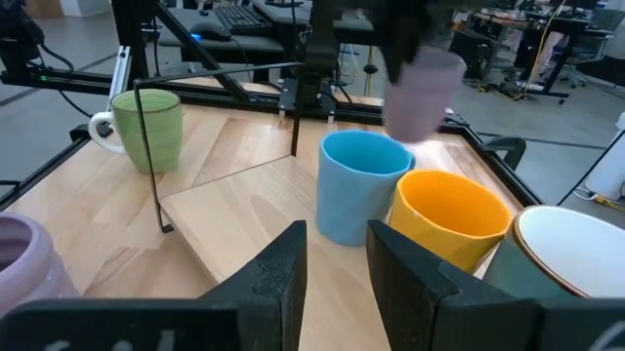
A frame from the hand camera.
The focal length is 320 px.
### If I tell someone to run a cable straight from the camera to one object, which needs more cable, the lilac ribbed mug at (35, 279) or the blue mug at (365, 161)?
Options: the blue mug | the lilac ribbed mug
the blue mug

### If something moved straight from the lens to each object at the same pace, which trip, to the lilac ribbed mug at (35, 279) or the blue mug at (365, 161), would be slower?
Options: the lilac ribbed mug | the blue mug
the blue mug

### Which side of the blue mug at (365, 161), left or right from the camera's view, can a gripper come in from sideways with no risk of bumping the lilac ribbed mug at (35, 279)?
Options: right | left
right

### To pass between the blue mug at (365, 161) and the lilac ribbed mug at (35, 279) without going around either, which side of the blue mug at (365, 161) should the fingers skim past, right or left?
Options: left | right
left

